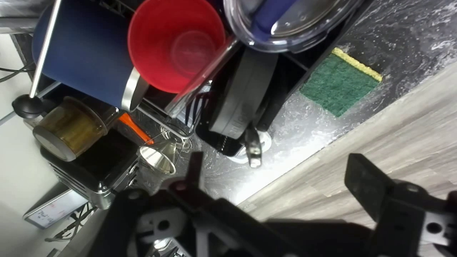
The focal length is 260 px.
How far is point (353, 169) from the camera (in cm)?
15.3
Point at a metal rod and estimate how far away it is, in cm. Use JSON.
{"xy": [53, 19], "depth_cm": 22.8}
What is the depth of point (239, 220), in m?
0.086
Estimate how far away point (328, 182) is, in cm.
201.3
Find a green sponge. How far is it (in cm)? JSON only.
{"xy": [341, 80], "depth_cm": 34.0}
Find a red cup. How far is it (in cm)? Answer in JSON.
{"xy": [176, 33], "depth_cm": 27.2}
